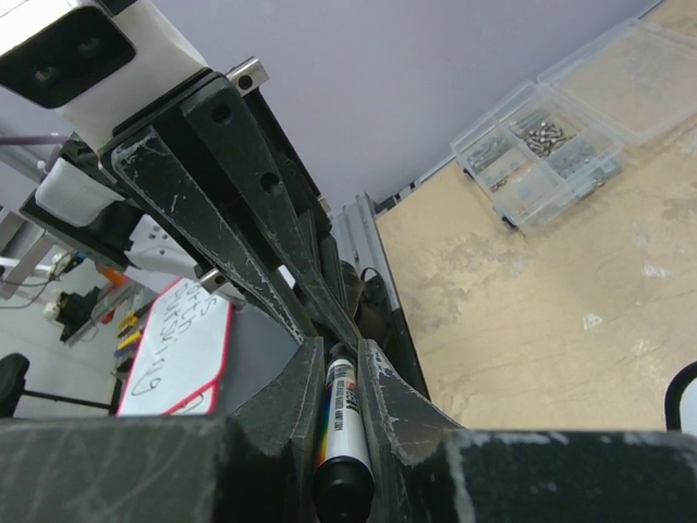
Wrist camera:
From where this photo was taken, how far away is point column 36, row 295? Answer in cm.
Around 135.4 cm.
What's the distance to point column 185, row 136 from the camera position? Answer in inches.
Around 7.4 in.
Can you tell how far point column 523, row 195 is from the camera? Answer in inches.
Around 21.0 in.
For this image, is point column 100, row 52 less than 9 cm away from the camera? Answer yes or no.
No.
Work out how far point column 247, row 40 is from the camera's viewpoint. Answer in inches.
Around 24.0 in.
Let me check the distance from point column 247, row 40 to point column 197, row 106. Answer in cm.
Around 49.2 cm.
